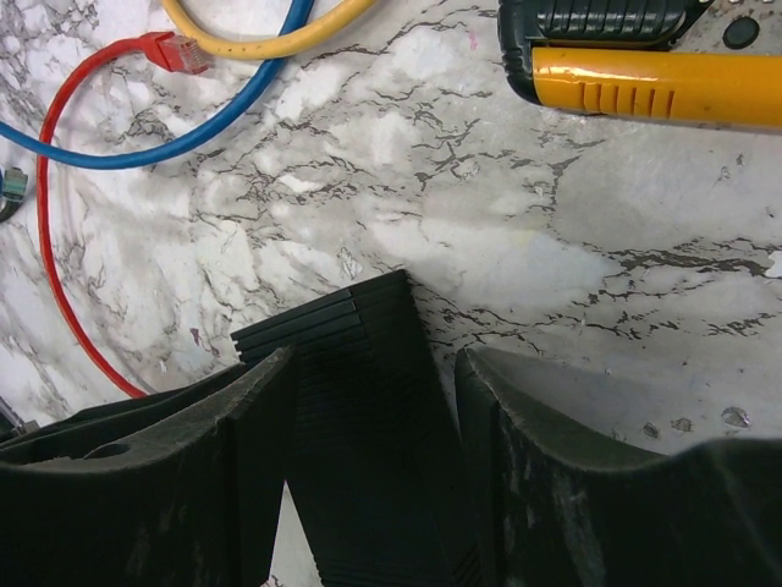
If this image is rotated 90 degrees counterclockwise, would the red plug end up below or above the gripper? below
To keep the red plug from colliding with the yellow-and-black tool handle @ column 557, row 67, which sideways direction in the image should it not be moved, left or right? right
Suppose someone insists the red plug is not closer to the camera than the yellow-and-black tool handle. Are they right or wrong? right
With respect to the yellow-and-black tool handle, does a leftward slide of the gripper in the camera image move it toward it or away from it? away from it
